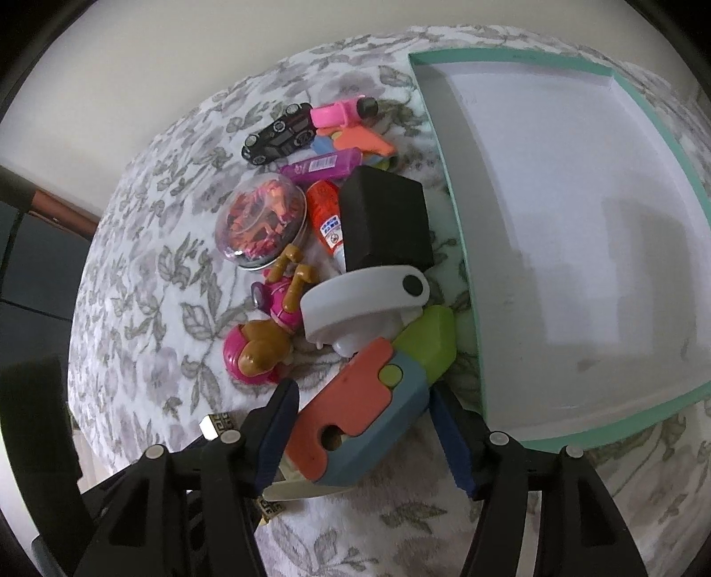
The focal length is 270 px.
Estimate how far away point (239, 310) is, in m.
0.183
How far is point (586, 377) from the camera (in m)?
0.104
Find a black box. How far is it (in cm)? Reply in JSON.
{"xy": [383, 211], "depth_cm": 12.1}
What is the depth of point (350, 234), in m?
0.128
